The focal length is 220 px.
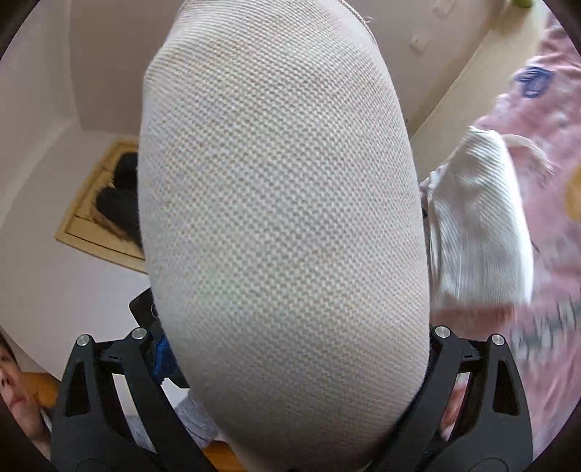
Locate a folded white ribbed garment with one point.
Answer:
(479, 225)

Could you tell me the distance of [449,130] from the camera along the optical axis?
97.0cm

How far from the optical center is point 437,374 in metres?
0.052

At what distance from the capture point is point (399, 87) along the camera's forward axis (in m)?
1.148

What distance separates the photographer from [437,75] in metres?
1.014

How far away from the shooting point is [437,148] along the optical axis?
1.073 meters

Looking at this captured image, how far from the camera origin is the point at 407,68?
3.348 ft

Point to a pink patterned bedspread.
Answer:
[558,136]
